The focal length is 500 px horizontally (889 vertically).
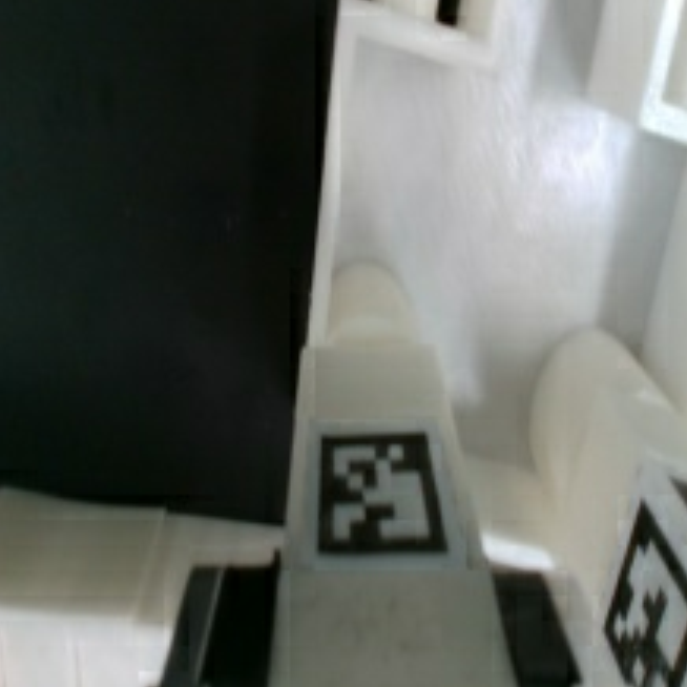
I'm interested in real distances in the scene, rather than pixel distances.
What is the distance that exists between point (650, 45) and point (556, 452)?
6.3 centimetres

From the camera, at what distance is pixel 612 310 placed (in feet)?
0.486

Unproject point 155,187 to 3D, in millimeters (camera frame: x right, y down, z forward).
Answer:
(-52, -24, 138)

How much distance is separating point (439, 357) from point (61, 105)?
0.112 metres

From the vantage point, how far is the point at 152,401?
152mm

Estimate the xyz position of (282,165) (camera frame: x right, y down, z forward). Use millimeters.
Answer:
(-17, -28, 138)

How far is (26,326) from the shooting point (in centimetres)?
14.6

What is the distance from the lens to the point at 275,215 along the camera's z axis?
0.141m

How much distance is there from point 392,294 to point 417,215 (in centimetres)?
1.5

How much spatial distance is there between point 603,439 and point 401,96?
0.071 meters

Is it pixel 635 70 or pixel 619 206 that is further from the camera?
pixel 619 206

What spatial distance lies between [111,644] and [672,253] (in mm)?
168

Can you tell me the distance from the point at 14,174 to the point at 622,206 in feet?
0.557

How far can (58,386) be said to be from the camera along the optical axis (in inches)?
5.92

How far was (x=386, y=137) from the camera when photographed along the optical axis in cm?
13.6

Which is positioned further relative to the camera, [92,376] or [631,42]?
[92,376]

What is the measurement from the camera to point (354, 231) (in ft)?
0.463

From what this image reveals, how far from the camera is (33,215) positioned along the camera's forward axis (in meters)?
0.139

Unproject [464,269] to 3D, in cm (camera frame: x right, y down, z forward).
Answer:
(3.5, -1.2, 14.5)

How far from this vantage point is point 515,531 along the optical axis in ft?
0.450
